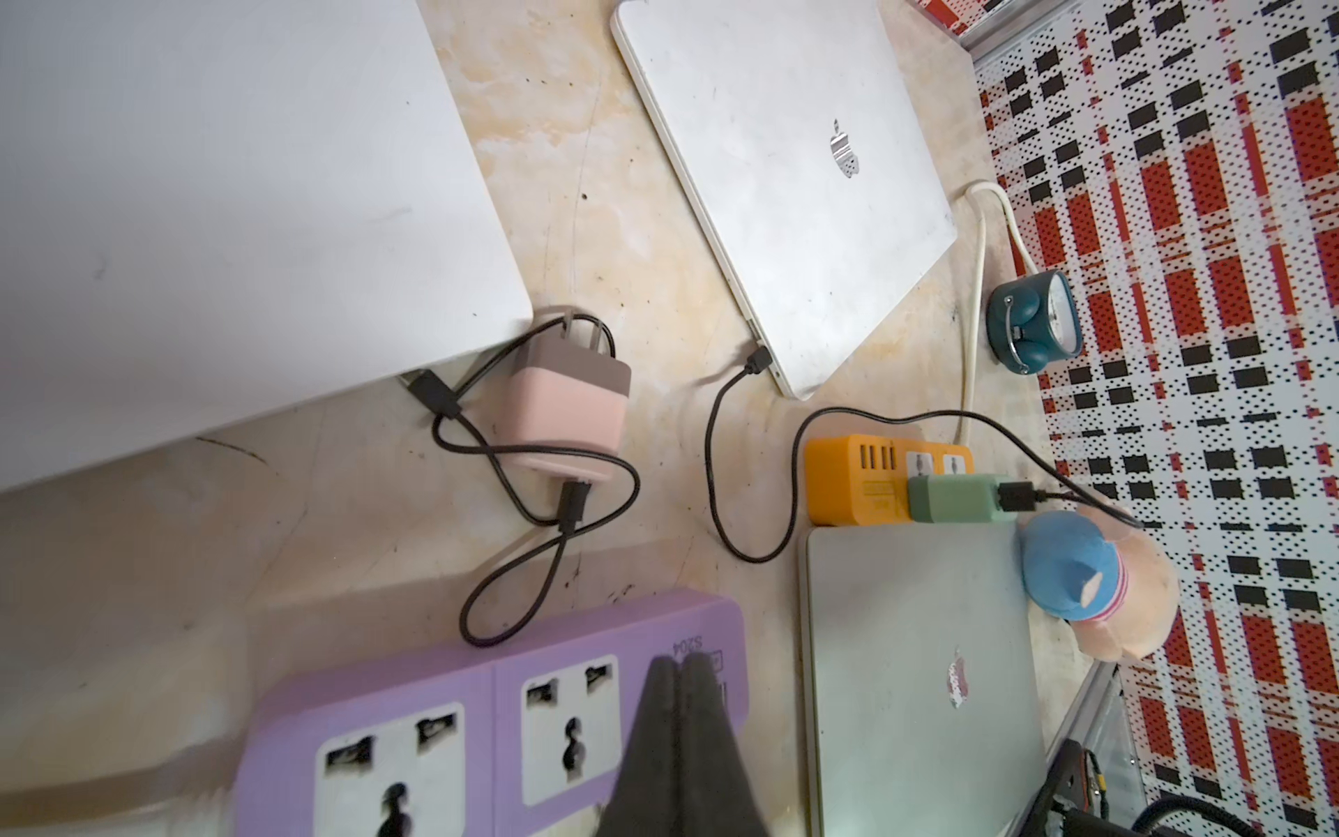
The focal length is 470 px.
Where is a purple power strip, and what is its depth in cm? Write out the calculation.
Pixel: (464, 696)
Edges: (233, 799), (747, 679)
Size in the image = √((747 − 233)² + (799 − 679)²) = 528 px
True size ≈ 15.8 cm
Distance from the camera = focal length × true size / size in the image = 470 × 15.8 / 528 = 14.1 cm
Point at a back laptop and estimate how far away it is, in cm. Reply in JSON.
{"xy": [217, 182], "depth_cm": 12.6}
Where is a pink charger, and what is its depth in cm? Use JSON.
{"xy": [569, 413], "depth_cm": 16.6}
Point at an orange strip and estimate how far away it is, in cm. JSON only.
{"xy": [855, 478], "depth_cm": 26.2}
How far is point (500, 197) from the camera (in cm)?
18.7
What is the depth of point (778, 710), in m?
0.25
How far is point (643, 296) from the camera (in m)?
0.23
